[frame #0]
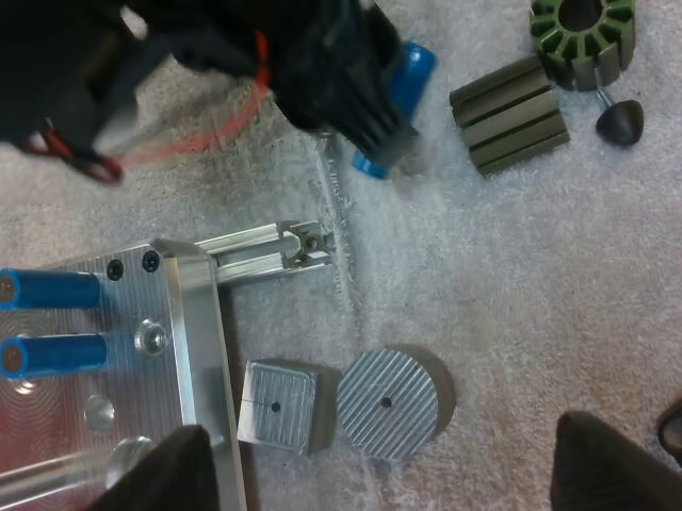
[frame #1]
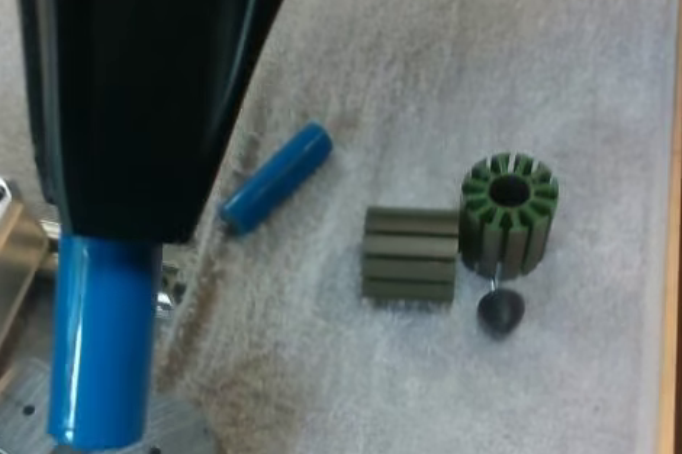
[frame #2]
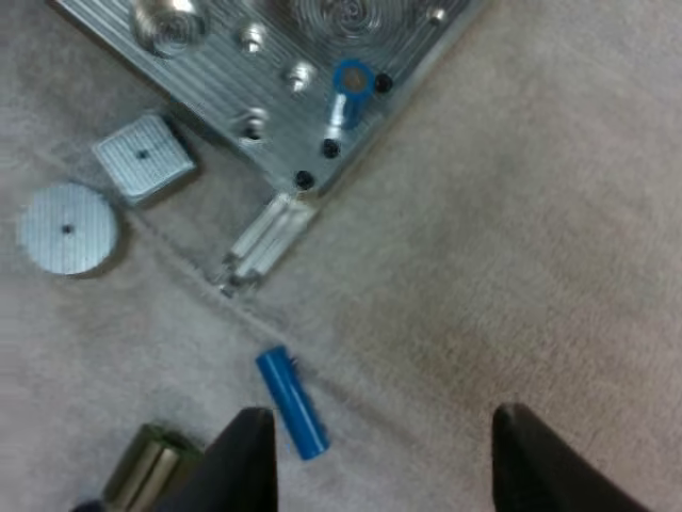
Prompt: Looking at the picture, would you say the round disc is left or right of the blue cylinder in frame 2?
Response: Left

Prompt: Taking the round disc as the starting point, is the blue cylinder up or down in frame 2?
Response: Down

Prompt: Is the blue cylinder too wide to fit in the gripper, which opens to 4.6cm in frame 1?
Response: No

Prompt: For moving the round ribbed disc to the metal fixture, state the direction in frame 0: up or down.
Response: Up

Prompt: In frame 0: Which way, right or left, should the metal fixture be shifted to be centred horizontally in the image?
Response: Left

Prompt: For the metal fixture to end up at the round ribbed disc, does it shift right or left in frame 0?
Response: Left

